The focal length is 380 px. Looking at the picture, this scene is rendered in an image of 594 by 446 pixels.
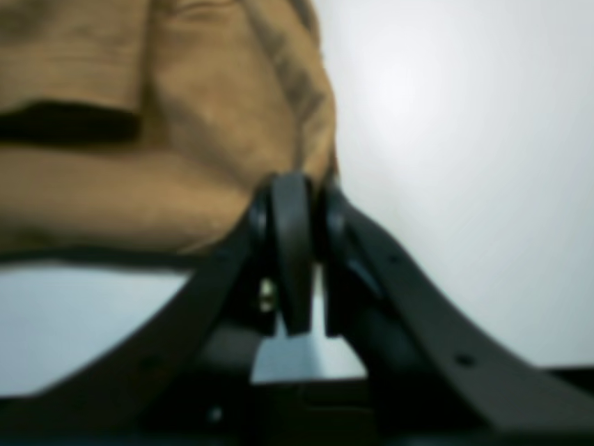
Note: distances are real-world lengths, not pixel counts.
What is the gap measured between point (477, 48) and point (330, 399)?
0.479ft

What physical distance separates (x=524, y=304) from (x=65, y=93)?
0.586 feet

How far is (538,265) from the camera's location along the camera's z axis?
0.141 meters

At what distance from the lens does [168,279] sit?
5.38 inches

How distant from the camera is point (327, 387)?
0.136 meters

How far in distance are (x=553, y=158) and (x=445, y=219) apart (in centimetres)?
5.0

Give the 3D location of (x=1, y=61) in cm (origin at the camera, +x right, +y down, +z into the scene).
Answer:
(-9.9, -5.4, 13.2)

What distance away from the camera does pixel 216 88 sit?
0.137 m

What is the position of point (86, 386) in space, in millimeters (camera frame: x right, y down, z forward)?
(-29, 22, 53)

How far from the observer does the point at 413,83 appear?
148mm

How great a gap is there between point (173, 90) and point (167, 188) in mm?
35

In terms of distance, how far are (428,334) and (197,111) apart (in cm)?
10.9

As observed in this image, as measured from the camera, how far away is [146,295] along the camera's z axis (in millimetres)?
139

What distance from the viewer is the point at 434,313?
65 mm

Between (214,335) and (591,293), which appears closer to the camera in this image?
(214,335)

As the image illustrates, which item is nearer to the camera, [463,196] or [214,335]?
[214,335]

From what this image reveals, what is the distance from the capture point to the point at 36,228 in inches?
5.09

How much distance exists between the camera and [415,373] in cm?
6.2

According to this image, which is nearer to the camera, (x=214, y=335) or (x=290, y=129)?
(x=214, y=335)

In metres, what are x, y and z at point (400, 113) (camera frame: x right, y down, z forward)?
(0.040, -0.042, 0.147)

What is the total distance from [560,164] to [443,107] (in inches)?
2.02
